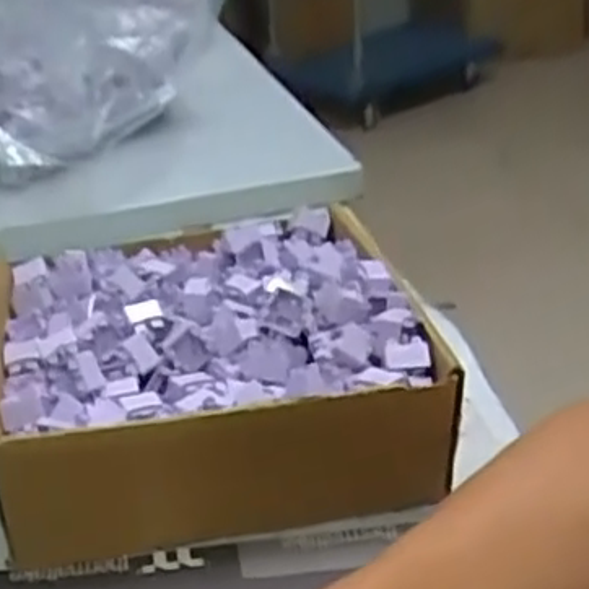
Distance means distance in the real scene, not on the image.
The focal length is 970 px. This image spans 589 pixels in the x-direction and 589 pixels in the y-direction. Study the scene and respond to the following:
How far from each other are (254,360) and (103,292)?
0.113 m

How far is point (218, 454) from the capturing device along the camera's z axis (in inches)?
15.52

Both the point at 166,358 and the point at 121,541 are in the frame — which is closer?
the point at 121,541

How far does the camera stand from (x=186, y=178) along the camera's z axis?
0.836 meters

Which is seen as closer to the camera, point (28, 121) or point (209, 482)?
point (209, 482)

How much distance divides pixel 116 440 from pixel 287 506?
84 millimetres

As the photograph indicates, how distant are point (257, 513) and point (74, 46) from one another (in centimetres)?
43.3

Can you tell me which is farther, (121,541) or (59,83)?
(59,83)

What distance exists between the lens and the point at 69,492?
1.273 feet

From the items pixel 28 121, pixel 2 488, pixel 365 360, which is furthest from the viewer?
pixel 28 121

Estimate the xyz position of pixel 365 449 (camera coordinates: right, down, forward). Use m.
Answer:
(0.030, 0.066, 0.408)

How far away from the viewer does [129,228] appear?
28.07 inches

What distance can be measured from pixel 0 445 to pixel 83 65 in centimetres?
42.9

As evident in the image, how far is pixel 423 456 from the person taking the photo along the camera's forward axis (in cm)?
42.1

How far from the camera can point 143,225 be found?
2.340ft

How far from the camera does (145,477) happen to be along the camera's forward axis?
39.3cm

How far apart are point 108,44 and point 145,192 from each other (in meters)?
0.132

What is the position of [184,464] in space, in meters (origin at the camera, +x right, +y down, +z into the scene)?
(-0.045, 0.070, 0.394)

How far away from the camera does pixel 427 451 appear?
0.420 meters

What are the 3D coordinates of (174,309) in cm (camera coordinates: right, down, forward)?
(-6.3, 0.8, 50.4)

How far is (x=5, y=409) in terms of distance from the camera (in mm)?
430

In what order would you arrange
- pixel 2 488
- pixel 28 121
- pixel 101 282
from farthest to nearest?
1. pixel 28 121
2. pixel 101 282
3. pixel 2 488

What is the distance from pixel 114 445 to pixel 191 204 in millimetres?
348
